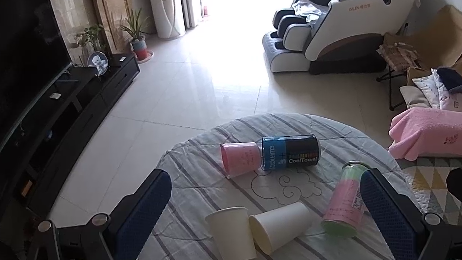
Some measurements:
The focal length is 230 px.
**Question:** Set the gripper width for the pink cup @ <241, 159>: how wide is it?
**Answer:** 7.4 cm

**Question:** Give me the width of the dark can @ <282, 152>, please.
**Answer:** 5.9 cm

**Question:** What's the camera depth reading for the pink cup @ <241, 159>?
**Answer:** 42.0 cm

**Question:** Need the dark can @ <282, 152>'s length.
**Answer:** 11.3 cm

